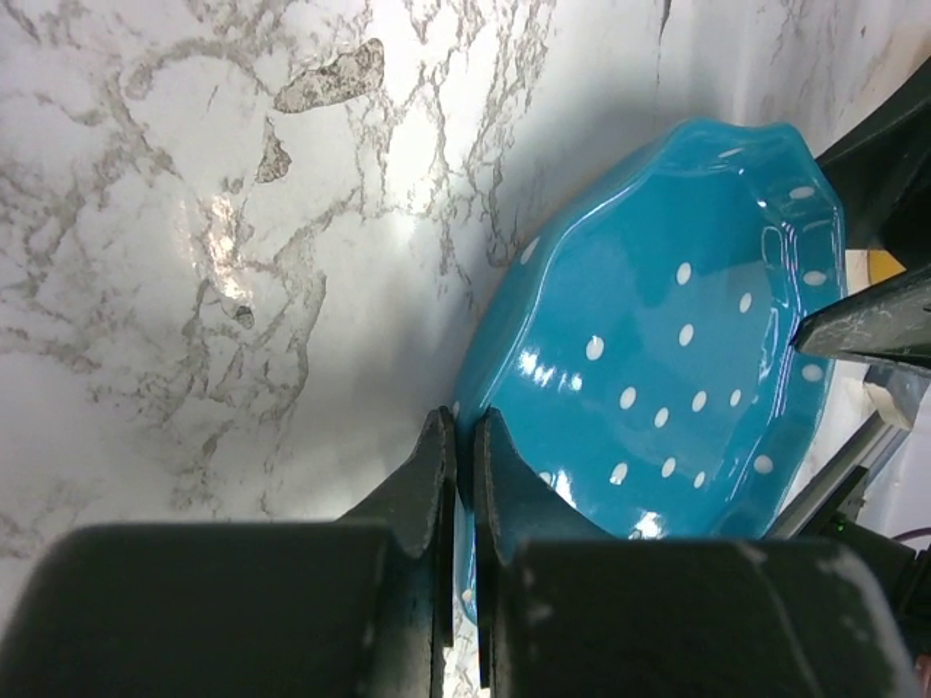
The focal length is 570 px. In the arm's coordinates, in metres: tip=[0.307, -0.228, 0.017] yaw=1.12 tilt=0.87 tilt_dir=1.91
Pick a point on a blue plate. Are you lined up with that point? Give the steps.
Blue plate: at (642, 371)
Where the gripper would land if it went straight down: (441, 409)
Gap right in the picture ≈ 0.076 m
Gap up in the picture ≈ -0.004 m
Picture right, in the arm's axes = (cos(yaw), sin(yaw)) = (cos(1.12), sin(1.12)) = (0.436, 0.900)
Picture up, in the arm's axes = (-sin(yaw), cos(yaw)) = (-0.900, 0.436)
Move = gap right × picture right + gap up × picture up = 0.076 × (0.436, 0.900) + (-0.004) × (-0.900, 0.436) = (0.037, 0.067) m
New position = tip + move = (0.307, -0.228) + (0.037, 0.067) = (0.344, -0.161) m
Distance to move = √(0.037² + 0.067²) = 0.077 m
Lined up (within 0.02 m)? 0.077 ≥ 0.02, so no
